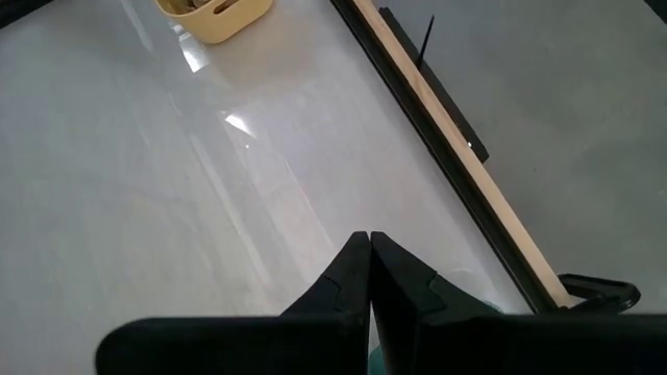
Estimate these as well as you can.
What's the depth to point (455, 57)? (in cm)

~135cm

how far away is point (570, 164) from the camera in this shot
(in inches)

~48in

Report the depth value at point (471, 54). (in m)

~1.35m

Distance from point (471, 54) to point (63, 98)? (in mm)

~1329mm

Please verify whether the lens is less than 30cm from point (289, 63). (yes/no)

No

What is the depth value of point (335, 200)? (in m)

~0.41m

